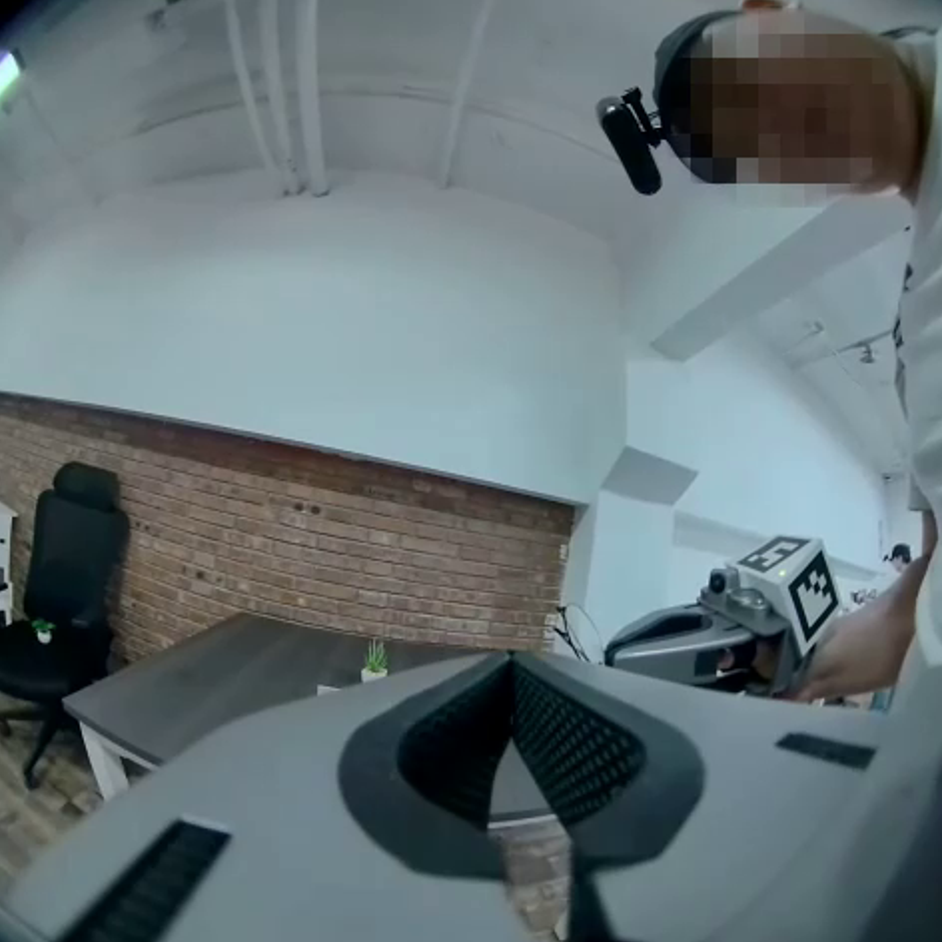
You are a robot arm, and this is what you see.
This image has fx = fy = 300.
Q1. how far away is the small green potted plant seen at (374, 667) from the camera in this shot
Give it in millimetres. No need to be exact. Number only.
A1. 715

